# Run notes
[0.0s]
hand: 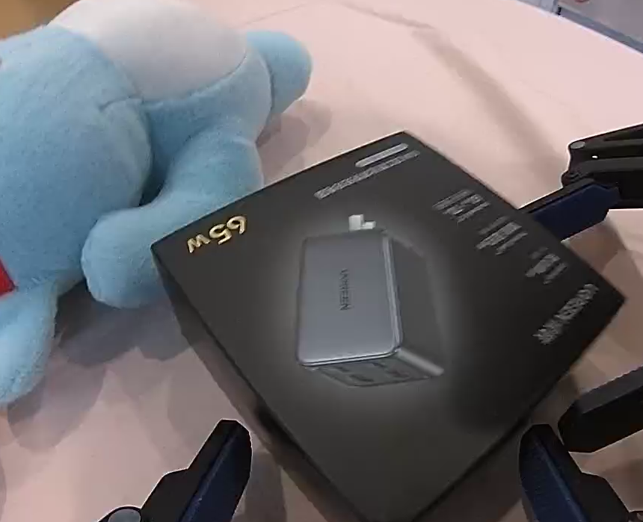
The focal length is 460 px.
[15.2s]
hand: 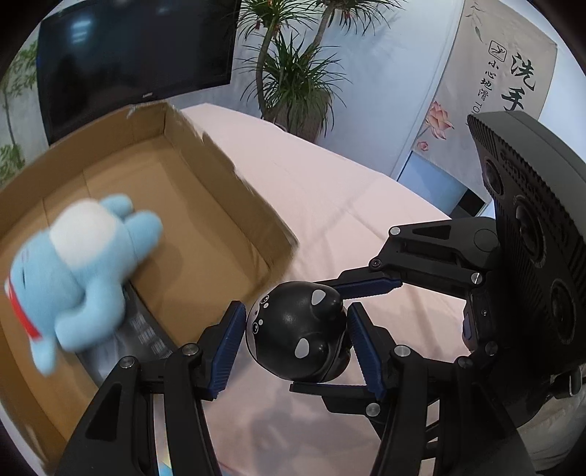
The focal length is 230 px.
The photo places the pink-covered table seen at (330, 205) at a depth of 47.7 centimetres.
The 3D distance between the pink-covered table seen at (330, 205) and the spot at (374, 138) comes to 164.2 centimetres.
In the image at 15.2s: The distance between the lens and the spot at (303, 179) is 51.9 centimetres.
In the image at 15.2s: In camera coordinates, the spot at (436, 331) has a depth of 32.2 centimetres.
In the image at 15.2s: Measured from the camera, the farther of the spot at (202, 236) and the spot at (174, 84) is the spot at (174, 84).
